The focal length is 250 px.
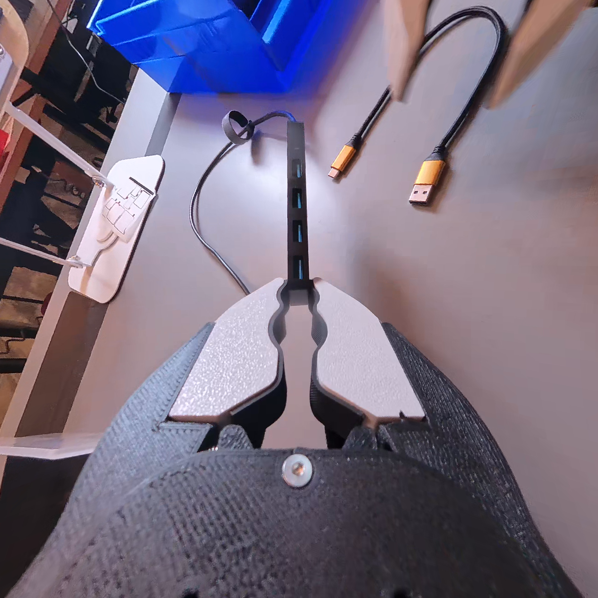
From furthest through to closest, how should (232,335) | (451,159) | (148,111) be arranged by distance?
(148,111) → (451,159) → (232,335)

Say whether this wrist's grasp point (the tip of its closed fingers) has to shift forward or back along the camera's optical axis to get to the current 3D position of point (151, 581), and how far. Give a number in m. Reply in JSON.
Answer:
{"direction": "back", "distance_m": 0.107}

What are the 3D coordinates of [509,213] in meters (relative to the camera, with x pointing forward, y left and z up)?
(0.150, -0.126, 0.051)

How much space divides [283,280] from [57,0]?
75.83 inches

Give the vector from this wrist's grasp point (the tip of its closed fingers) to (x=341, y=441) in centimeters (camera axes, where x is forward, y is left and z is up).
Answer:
(2.1, -2.8, -10.2)

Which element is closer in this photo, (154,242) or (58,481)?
(58,481)

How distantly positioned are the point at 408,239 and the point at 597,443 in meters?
0.138

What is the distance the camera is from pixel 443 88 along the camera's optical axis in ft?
0.615

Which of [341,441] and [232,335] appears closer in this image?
[232,335]

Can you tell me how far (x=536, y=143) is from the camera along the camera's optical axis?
0.498 feet

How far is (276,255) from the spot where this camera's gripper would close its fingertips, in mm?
91

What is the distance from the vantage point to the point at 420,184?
0.174 meters

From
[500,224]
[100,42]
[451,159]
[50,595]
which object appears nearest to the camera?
[50,595]

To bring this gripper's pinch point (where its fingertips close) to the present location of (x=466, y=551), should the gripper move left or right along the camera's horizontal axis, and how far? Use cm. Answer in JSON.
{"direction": "right", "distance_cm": 2.7}

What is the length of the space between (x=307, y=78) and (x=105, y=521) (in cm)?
34.6

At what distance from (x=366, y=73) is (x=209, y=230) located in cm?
21.0

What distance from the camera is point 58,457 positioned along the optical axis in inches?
5.54

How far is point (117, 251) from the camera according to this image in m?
0.357

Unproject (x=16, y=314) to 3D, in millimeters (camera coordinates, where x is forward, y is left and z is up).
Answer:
(2504, 2817, -154)

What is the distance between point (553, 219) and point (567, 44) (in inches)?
4.60

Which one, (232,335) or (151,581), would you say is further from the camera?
(232,335)

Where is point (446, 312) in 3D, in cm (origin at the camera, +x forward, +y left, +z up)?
(15.4, -9.1, -0.8)

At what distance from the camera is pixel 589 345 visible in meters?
0.123

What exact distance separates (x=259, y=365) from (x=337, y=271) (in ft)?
0.433

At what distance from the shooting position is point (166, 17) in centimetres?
23.8

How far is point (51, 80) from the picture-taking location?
1.258 m

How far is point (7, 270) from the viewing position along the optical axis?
1187 millimetres
